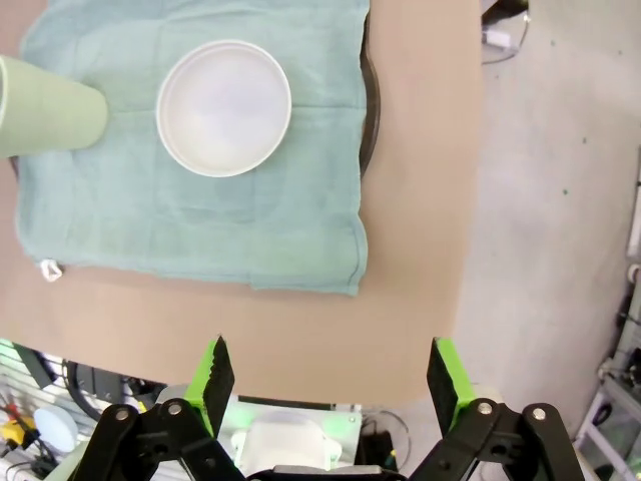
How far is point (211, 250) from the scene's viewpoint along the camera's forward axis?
0.341 m

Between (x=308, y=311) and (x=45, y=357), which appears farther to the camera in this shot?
(x=45, y=357)

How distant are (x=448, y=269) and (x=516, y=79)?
1.166 metres

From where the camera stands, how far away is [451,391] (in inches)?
4.76

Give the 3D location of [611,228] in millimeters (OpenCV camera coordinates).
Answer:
(1248, -83, 1238)

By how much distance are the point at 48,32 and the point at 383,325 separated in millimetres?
524

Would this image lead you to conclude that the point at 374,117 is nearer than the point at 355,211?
Yes

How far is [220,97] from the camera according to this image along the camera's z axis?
30.7 cm

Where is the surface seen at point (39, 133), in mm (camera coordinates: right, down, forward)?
(-220, -88, 209)

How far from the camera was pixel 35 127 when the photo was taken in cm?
19.7

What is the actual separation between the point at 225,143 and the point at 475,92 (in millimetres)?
243

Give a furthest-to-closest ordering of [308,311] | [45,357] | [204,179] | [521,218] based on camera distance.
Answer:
[521,218] → [45,357] → [308,311] → [204,179]

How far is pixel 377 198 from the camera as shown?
0.340 metres

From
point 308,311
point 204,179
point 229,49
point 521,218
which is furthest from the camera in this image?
point 521,218

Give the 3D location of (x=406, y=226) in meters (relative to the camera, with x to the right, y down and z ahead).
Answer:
(0.078, -0.020, 0.346)

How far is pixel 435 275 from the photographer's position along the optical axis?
1.170ft

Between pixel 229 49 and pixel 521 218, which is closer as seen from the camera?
pixel 229 49

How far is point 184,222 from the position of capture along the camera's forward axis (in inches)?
13.59

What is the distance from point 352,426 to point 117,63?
2.007ft

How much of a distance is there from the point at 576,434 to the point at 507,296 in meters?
1.079

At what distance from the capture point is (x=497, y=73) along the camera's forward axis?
1.125 meters

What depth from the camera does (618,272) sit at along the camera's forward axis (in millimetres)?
1280

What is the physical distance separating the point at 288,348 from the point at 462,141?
27.6 cm
